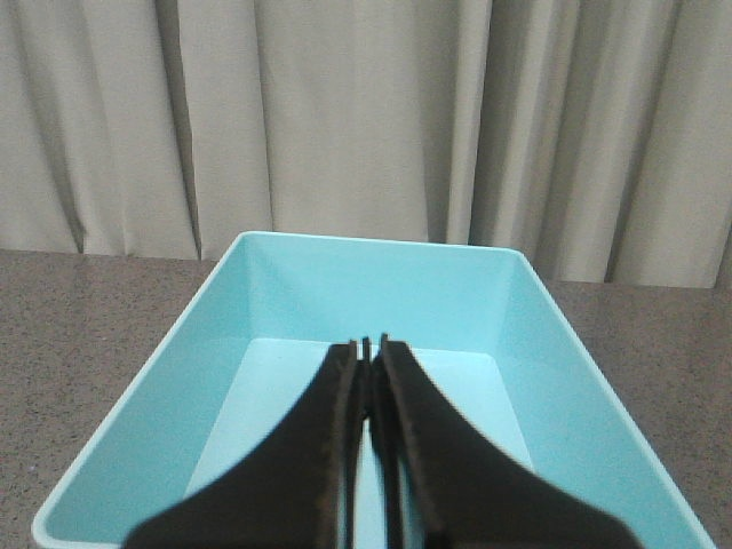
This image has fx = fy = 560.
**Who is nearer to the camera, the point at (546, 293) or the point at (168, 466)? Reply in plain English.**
The point at (168, 466).

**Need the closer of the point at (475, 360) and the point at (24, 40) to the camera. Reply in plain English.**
The point at (475, 360) sits closer.

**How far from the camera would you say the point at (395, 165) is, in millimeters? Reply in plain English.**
Depth: 628 millimetres.

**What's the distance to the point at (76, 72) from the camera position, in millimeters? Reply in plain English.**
Maybe 601 millimetres.

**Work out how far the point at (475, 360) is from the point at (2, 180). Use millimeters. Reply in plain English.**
Around 561 millimetres, point to point.

